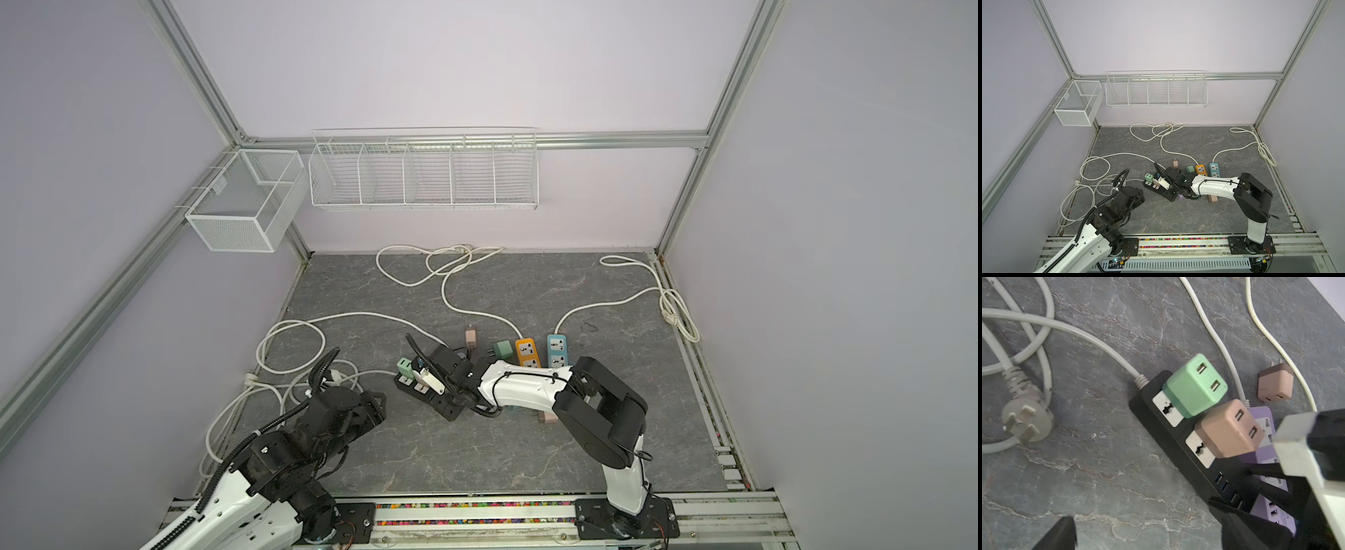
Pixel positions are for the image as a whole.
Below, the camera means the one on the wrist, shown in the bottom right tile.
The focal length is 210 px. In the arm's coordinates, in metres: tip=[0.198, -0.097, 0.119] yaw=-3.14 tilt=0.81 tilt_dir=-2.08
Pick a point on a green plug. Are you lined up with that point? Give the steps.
Green plug: at (1193, 386)
Going straight down, the gripper lands at: (1085, 493)
Offset right in the picture ≈ 0.064 m
Offset up in the picture ≈ 0.083 m
Picture right, in the arm's axes = (cos(yaw), sin(yaw)) = (cos(-3.14), sin(-3.14)) = (-1.000, -0.002)
Picture up, in the arm's axes = (-sin(yaw), cos(yaw)) = (0.002, -1.000)
Move = offset right × picture right + offset up × picture up = 0.064 × (-1.000, -0.002) + 0.083 × (0.002, -1.000) = (-0.064, -0.083) m
Goal = tip + move = (0.198, -0.097) + (-0.064, -0.083) = (0.134, -0.180) m
Length of the move = √((-0.064)² + (-0.083)²) = 0.105 m
Lined up (within 0.02 m)? 0.105 ≥ 0.02, so no
